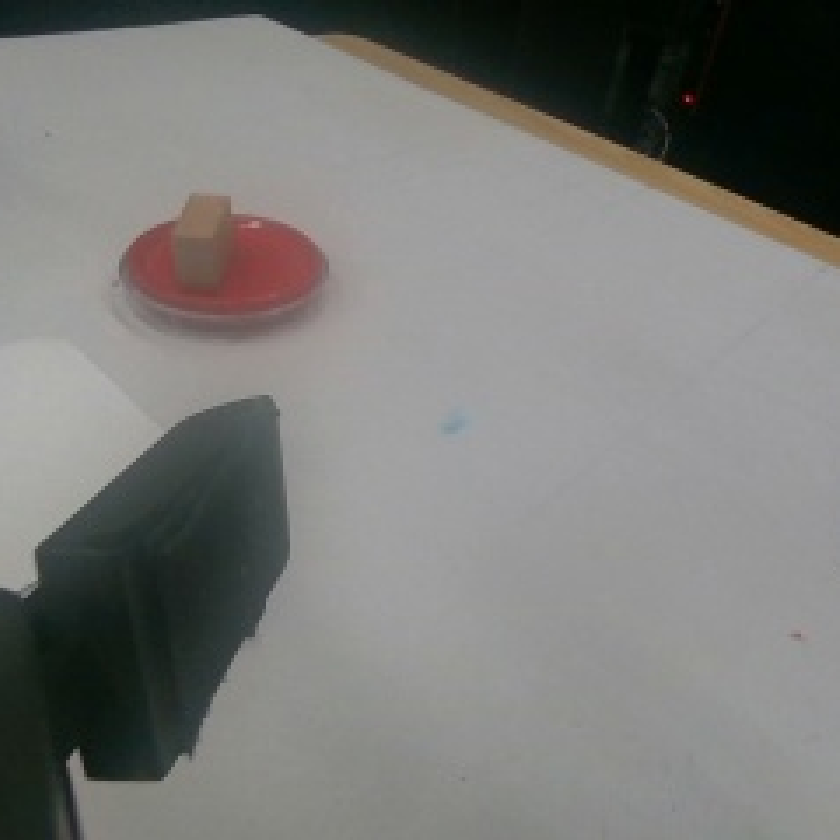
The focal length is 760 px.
<question>Give the depth of the small tan wooden block seen at [201, 239] relative to the camera.</question>
<answer>27.4 cm</answer>
<question>What size is the small tan wooden block seen at [201, 239] along its longest edge?</question>
<answer>3.8 cm</answer>
<question>Any idea how wide the small tan wooden block seen at [201, 239] is?</question>
<answer>2.1 cm</answer>
<question>What's the as-the-crow-flies distance from the small tan wooden block seen at [201, 239] to the round red dish seen at [274, 274]?</question>
<answer>3.7 cm</answer>
